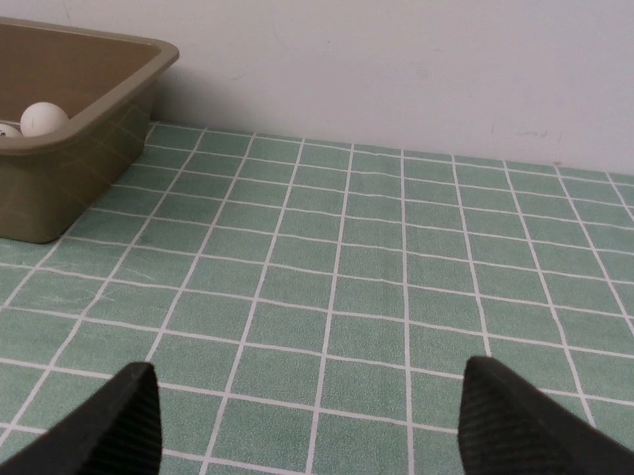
Operator: For this image, determine the depth of point (35,218).
Robot: about 39.0 cm
Operator: In this image, is point (620,255) over 96 cm away from the camera?
Robot: no
Operator: How far back from the lens is point (315,390)?
Robot: about 32.2 cm
Operator: depth from camera for point (478,328)
Robot: about 38.0 cm
Operator: What's the camera's distance to point (117,45)?
Robot: about 51.3 cm
Operator: So how far is point (478,328) from point (117,45)?
Robot: about 37.6 cm
Operator: Give me the depth of point (113,448).
Robot: about 9.0 cm
Operator: How far away does point (298,103) sit from the point where this was shot?
Robot: about 58.0 cm
